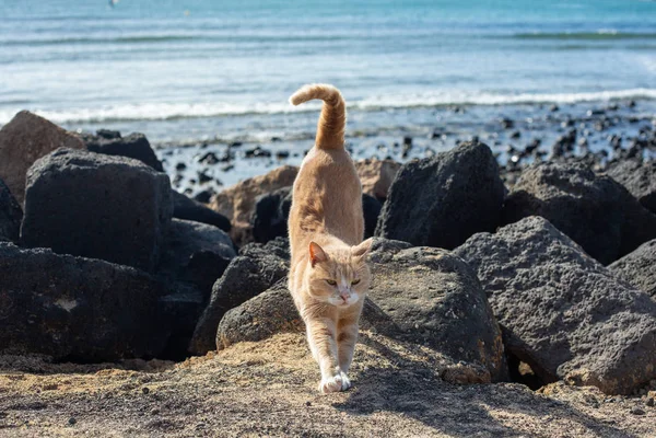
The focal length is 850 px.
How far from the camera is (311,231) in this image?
5816 mm

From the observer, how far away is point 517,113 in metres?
20.7

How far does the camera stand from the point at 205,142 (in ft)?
55.5

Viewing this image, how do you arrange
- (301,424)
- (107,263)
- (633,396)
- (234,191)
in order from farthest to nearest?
(234,191), (107,263), (633,396), (301,424)

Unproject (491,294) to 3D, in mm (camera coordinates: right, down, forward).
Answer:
(1241, 568, 6430)

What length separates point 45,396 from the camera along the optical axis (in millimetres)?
4742

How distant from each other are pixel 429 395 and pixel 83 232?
3861mm

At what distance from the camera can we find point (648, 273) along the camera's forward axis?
6.78 m

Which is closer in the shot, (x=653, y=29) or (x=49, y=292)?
(x=49, y=292)

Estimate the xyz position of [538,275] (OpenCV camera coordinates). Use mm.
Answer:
(1563, 418, 6289)

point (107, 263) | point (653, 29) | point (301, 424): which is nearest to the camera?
point (301, 424)

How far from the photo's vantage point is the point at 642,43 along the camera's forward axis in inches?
1513

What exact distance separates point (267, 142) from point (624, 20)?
41.1 m

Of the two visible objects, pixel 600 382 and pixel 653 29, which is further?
pixel 653 29

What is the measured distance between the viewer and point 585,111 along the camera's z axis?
21.2 m

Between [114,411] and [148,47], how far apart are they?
2933cm

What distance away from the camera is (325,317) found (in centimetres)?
509

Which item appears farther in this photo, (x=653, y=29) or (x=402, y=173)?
(x=653, y=29)

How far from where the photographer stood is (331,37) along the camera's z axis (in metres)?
36.1

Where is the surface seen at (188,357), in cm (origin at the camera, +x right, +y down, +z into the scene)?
(-111, 110, 674)

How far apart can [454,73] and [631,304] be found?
21448 mm

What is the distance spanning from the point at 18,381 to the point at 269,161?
10178 millimetres

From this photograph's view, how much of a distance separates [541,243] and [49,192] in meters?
4.18
